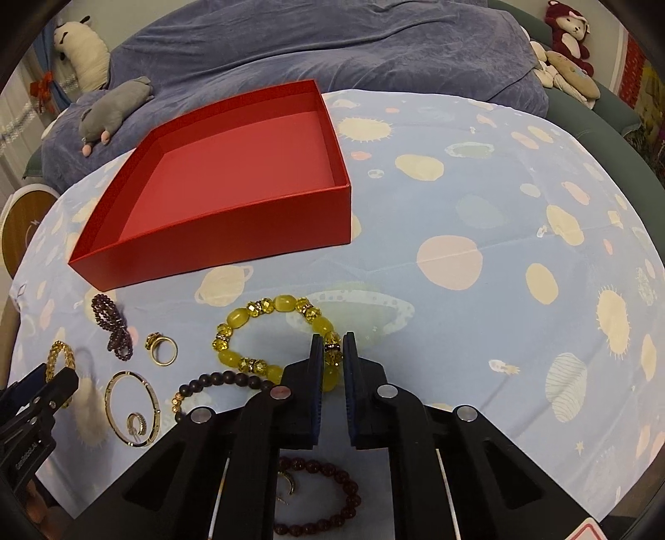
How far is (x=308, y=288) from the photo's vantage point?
158 millimetres

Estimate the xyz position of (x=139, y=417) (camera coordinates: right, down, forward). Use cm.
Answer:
(-13.2, 9.3, 11.8)

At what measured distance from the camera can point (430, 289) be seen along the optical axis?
0.15m

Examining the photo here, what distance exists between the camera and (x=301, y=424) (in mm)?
64

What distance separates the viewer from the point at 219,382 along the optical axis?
129 millimetres

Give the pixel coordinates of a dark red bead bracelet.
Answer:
(328, 499)

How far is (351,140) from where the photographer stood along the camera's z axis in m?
0.24

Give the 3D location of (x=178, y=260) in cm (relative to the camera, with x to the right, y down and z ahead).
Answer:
(-10.9, -1.3, 15.7)

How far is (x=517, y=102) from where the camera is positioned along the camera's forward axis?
1.982 feet

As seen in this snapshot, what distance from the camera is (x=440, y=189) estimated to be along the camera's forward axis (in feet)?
0.65

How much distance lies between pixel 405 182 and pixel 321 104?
0.393 ft

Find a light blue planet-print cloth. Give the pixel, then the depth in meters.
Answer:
[478,258], 0.159 meters

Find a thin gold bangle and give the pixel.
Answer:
(133, 409)

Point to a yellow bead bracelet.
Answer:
[249, 316]

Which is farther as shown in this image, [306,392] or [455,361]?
[455,361]

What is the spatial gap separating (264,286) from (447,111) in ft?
1.13

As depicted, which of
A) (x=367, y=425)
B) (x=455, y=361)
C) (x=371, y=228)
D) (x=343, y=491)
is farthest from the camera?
(x=371, y=228)

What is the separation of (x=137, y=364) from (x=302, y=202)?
6.31 inches

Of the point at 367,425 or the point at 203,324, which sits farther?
the point at 203,324

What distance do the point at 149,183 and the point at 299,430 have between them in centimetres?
33.9

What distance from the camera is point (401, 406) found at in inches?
2.57
